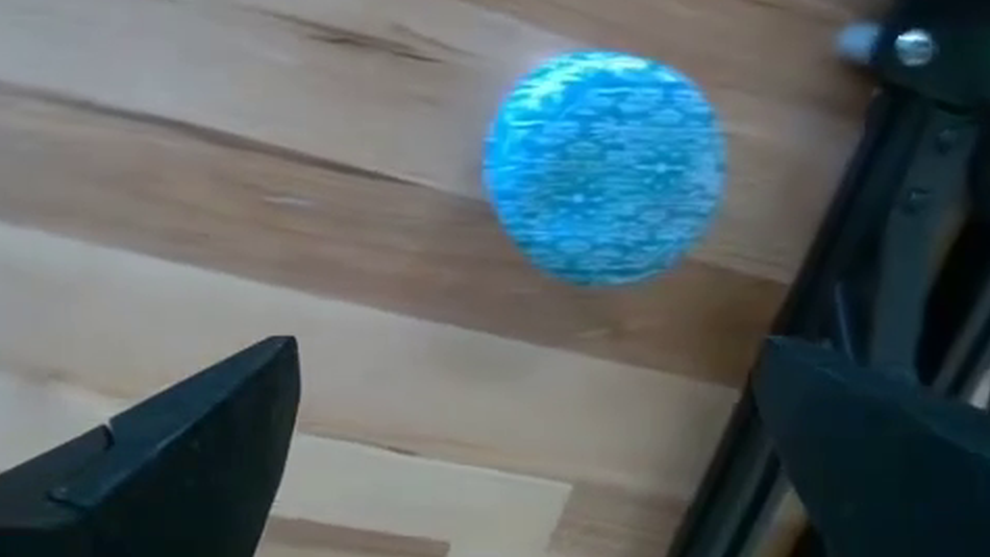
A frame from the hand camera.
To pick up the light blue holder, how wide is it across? 2.5 inches.
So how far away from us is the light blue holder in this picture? 6.8 inches.
